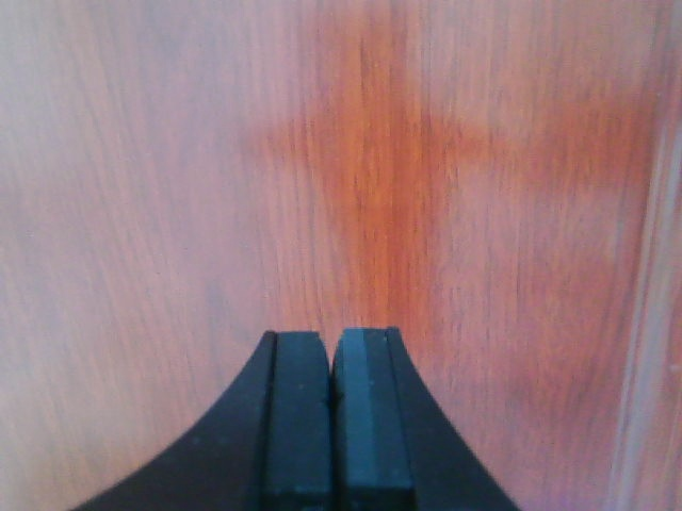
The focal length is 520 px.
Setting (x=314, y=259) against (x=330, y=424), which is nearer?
(x=330, y=424)

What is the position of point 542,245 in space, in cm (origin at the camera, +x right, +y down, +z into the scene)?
(10.0, 0.7, 24.7)

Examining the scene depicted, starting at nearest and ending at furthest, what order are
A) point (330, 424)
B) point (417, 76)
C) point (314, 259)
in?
1. point (330, 424)
2. point (417, 76)
3. point (314, 259)

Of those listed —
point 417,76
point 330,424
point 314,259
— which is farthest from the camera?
point 314,259

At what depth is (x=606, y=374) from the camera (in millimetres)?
272

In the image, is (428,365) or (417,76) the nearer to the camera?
(417,76)

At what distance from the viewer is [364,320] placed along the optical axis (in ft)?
0.892

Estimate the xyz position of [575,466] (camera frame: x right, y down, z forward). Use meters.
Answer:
(0.139, 0.133, 0.297)

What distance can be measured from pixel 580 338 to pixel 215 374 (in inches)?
7.57

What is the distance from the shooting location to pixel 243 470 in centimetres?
6.4

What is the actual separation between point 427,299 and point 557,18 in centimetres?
13.7

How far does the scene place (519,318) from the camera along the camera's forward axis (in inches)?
10.36

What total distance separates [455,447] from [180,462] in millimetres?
36

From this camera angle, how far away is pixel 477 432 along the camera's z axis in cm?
29.1

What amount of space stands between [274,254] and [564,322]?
148 mm

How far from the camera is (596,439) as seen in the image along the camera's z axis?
28.9cm

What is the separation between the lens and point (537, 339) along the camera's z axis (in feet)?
0.875

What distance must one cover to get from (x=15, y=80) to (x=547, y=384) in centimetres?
29.2

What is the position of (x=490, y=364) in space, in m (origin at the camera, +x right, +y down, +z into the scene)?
(0.084, 0.070, 0.275)

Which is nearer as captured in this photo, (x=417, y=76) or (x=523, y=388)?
(x=417, y=76)

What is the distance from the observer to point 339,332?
0.274 meters

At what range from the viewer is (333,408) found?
3.39 inches

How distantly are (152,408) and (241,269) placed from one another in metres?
0.106
